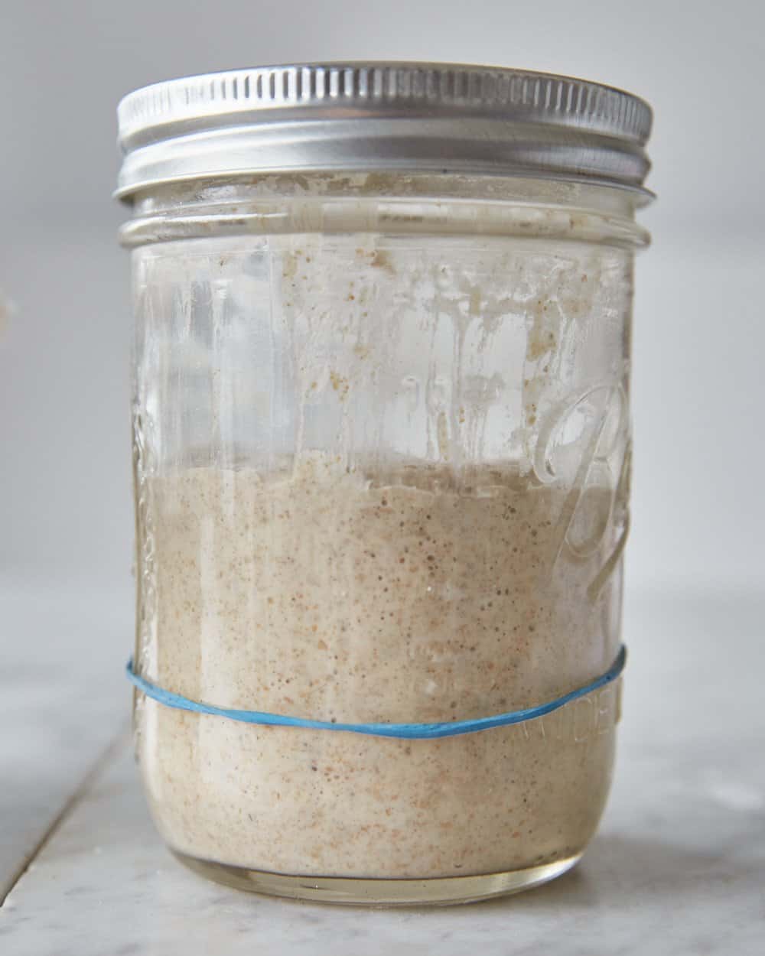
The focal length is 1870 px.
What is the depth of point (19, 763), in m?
0.399
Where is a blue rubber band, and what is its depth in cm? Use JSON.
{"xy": [379, 729], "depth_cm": 30.6}
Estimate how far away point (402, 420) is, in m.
0.306
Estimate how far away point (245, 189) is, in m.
0.306
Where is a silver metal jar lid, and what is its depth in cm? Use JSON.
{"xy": [379, 123], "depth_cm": 29.4}
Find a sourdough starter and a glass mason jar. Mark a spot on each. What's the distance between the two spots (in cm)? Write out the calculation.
Sourdough starter: pixel (374, 653), depth ≈ 30.6 cm
Glass mason jar: pixel (382, 471), depth ≈ 30.5 cm
Difference across the image ≈ 3.0 cm
Depth difference = 30.6 - 30.5 = 0.1 cm
Straight-line distance = sqrt(difference across the image^2 + depth difference^2) = sqrt(3.0^2 + 0.1^2) = 3.0 cm
